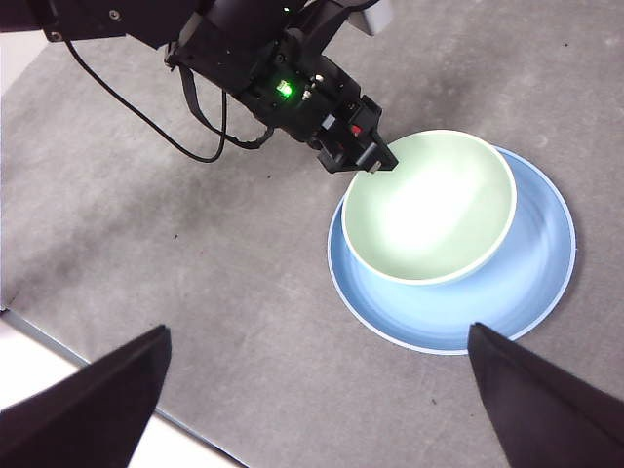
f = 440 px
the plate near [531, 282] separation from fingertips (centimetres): 28.6
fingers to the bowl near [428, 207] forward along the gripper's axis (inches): 10.9
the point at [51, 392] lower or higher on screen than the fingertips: lower
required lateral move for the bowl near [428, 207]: right
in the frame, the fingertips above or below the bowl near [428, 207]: below
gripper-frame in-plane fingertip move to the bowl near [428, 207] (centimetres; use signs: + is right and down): (9.8, 5.1)
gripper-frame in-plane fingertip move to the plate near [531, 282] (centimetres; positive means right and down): (16.9, 9.3)
